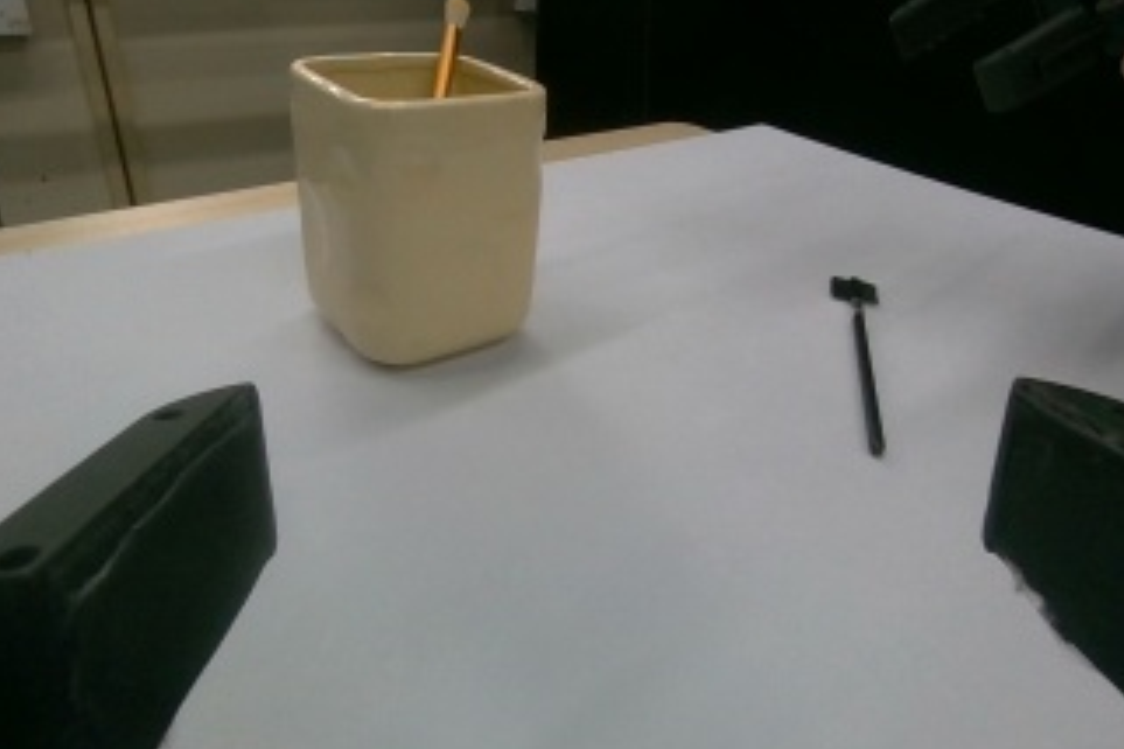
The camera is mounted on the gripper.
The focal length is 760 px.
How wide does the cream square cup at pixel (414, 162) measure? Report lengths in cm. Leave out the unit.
9.5
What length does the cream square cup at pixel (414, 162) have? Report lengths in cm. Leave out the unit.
13.7
